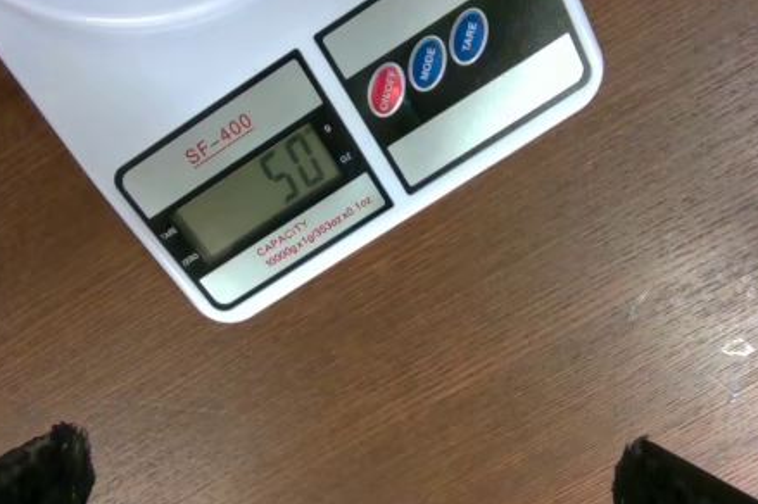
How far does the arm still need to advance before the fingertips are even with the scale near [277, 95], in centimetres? ~10.1 centimetres
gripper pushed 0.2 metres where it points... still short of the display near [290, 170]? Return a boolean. false
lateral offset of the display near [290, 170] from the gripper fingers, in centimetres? left: 2.2 centimetres
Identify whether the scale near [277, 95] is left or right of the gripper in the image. left
